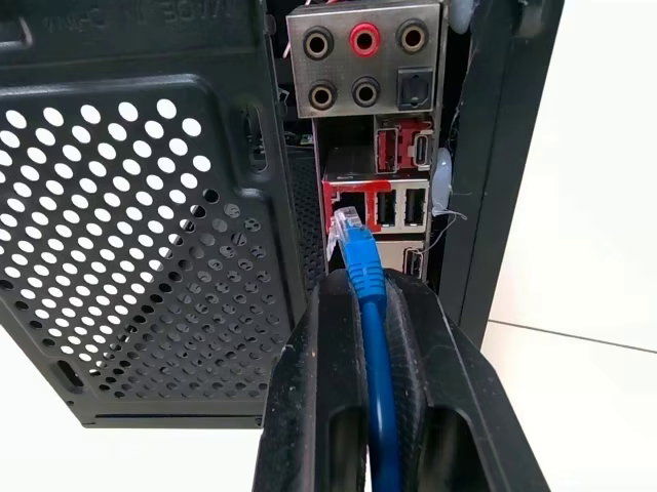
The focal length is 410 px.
Query: Does the port at (351, 198) lie beyond 200 mm of the camera?
Result: no
Query: Please report the distance between the lens and the point at (145, 277).
Result: It's about 134 mm away.
Query: How far does the camera sit from the point at (396, 352)?
Result: Somewhere near 68 mm.
Query: Estimate the camera's range to the point at (372, 247).
Result: Around 95 mm.
Query: Measure the straight-line distance from the point at (145, 277) to the port at (351, 198).
Result: Somewhere around 73 mm.
Query: distance from camera to the point at (204, 226)?
Result: 121 mm.
